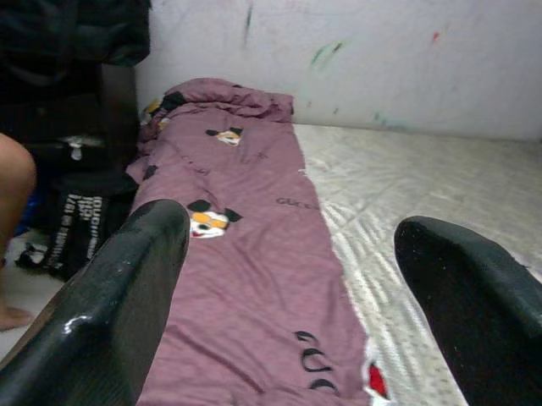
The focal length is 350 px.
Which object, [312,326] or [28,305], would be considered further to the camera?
[28,305]

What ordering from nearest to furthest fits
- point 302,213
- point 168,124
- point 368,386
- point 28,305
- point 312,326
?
point 368,386
point 312,326
point 302,213
point 28,305
point 168,124

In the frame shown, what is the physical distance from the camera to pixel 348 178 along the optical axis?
1.031 metres

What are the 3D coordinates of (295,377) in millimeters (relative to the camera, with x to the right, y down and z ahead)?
(31, 236, 461)

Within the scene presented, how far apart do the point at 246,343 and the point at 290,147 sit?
0.722 m

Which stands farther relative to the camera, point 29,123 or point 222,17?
point 222,17

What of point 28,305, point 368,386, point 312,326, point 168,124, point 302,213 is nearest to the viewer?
point 368,386

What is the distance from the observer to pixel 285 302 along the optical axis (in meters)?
0.571

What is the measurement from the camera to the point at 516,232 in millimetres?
893

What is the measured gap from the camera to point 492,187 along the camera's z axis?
112.9 cm

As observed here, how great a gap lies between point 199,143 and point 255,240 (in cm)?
46.3

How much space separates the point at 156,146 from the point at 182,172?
0.233 metres

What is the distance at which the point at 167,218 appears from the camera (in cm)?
8.8

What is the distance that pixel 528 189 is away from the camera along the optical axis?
1.151m

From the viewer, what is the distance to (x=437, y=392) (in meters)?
0.492

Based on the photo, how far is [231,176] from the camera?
0.905m

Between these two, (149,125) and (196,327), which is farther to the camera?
(149,125)

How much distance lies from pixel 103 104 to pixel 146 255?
100.5cm

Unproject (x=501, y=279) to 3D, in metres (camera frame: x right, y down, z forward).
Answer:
(0.043, 0.014, 0.063)

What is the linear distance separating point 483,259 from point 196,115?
1213 millimetres

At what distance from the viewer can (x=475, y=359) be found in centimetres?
6.8

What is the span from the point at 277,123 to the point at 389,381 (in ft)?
3.073

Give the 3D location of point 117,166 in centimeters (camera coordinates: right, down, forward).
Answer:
(-48.3, -11.5, 107.0)
